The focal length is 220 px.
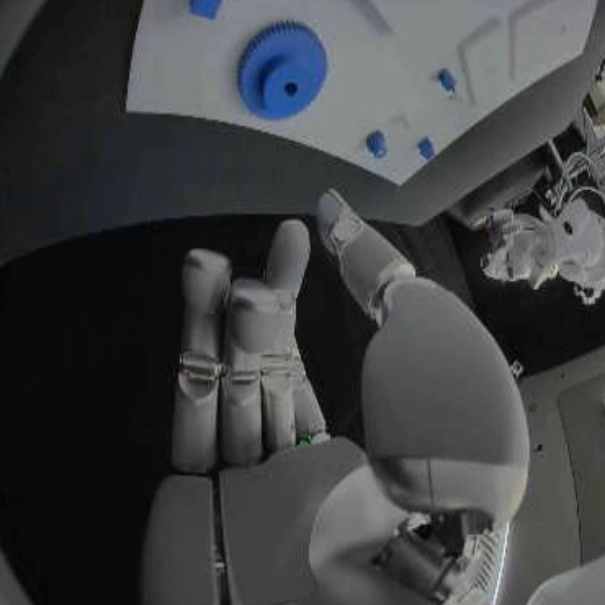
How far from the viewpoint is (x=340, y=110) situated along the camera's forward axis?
172 millimetres

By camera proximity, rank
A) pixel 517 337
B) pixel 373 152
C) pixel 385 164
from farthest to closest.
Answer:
pixel 517 337 → pixel 385 164 → pixel 373 152

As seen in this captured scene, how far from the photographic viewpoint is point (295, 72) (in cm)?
10.9

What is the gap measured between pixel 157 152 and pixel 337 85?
14.9 cm

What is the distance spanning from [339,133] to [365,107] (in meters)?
0.035

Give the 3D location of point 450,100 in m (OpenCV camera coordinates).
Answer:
(0.168, -0.197, 0.182)

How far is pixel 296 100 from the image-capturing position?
0.422 ft

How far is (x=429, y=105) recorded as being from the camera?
187mm

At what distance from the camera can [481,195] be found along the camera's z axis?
105.4 cm

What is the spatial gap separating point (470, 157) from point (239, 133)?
0.458 m

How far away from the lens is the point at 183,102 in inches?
4.47

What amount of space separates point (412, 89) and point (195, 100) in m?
0.195

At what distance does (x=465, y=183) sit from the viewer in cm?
47.5

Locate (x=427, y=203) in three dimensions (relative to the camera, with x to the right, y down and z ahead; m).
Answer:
(0.336, -0.222, 0.518)

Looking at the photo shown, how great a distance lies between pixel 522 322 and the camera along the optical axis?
1.962 metres

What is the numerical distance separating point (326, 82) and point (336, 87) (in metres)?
0.011

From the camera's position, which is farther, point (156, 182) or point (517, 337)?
point (517, 337)

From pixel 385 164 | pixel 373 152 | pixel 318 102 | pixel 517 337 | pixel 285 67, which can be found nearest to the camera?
pixel 285 67

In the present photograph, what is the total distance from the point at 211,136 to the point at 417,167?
321mm

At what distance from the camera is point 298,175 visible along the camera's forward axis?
0.248 m

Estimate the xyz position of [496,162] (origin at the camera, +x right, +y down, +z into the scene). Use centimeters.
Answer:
(49.7, -30.7, 39.2)

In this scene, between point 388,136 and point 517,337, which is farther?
point 517,337
